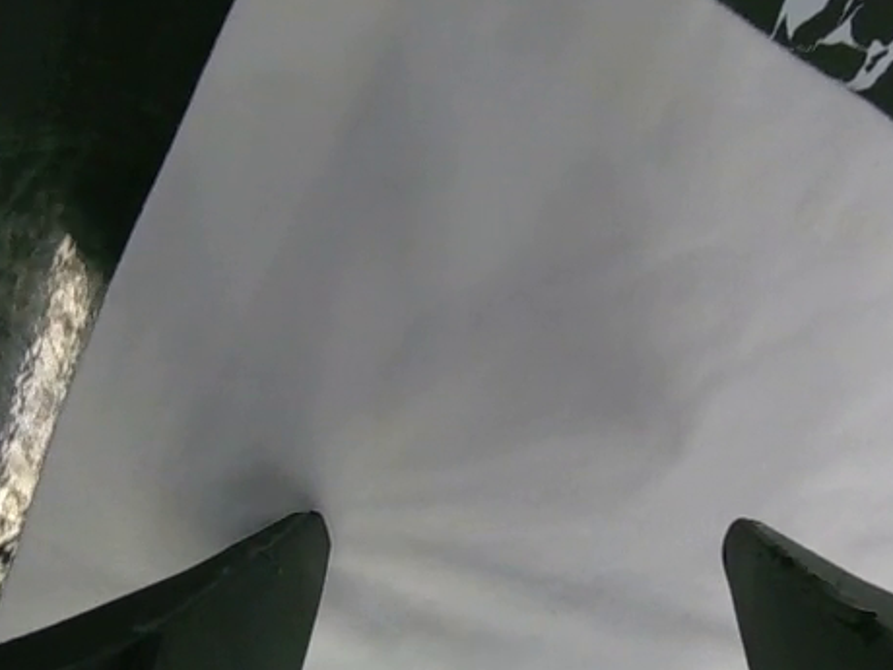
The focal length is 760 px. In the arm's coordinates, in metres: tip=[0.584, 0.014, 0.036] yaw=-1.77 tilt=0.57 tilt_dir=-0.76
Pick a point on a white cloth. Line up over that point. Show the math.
White cloth: at (519, 270)
Going straight down, the gripper lands at: (500, 495)
Error right in the picture ≈ 0.002 m
Error up in the picture ≈ 0.048 m
Picture right, in the arm's axes = (cos(yaw), sin(yaw)) = (cos(-1.77), sin(-1.77)) = (-0.198, -0.980)
Picture up, in the arm's axes = (-sin(yaw), cos(yaw)) = (0.980, -0.198)
Move = error right × picture right + error up × picture up = 0.002 × (-0.198, -0.980) + 0.048 × (0.980, -0.198) = (0.047, -0.011) m
Goal = tip + move = (0.584, 0.014) + (0.047, -0.011) = (0.631, 0.003) m
Length of the move = √(0.047² + (-0.011)²) = 0.048 m
Lined up to begin with (within 0.02 m)? 0.048 ≥ 0.02, so no
